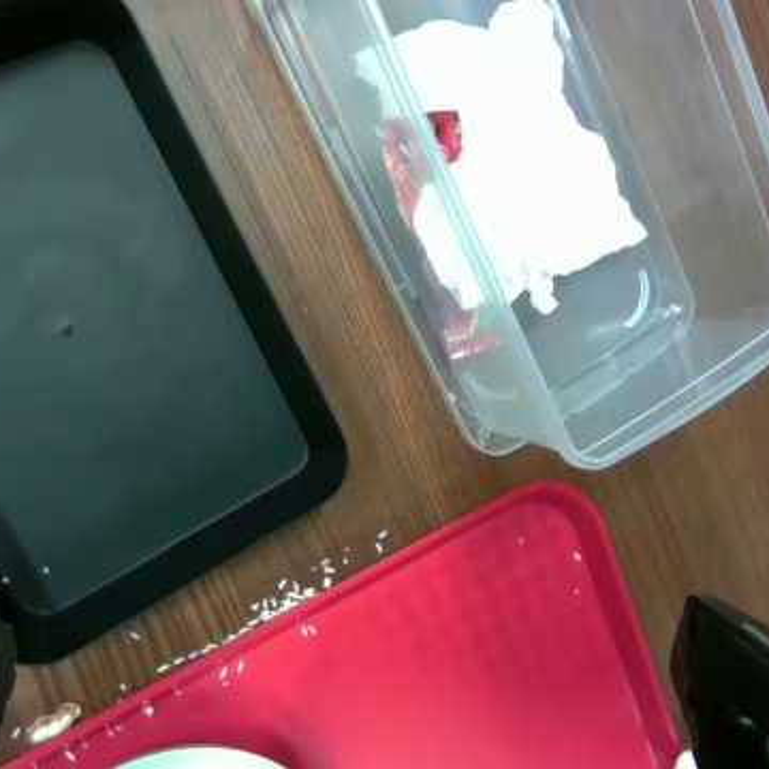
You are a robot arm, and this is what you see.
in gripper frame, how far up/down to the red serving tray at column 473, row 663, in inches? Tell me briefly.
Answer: You'd move 10.3 inches down.
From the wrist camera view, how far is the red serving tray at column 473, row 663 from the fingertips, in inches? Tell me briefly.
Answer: Roughly 14.1 inches.
